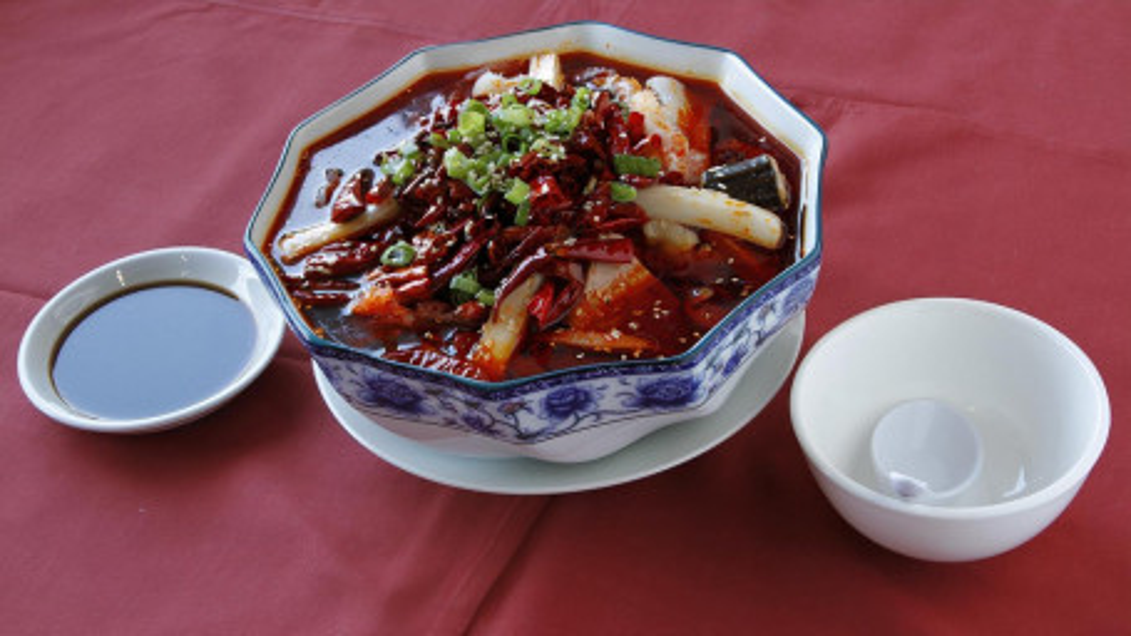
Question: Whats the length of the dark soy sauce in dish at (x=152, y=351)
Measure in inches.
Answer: 3.5 in

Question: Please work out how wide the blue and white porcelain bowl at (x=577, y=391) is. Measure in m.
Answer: 0.188 m

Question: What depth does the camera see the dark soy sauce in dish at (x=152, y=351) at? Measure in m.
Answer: 0.687 m

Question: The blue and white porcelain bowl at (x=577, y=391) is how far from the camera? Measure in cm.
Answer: 56.3 cm

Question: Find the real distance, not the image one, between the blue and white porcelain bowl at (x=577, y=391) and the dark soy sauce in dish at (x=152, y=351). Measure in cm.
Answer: 22.0 cm

